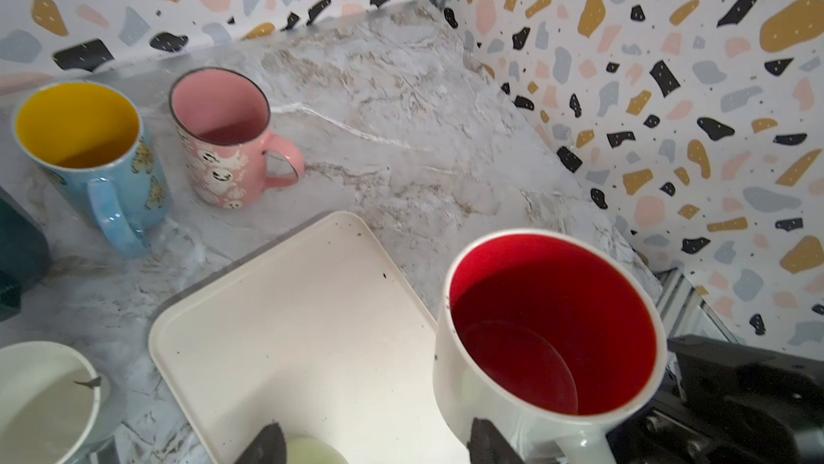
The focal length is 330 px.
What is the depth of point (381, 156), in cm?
51.0
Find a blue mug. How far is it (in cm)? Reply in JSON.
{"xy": [90, 157], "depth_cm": 31.9}
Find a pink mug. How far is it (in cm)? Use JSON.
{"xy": [219, 147], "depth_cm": 30.0}
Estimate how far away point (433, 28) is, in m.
0.673
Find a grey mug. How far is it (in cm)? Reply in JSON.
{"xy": [14, 414], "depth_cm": 25.5}
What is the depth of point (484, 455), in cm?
8.1
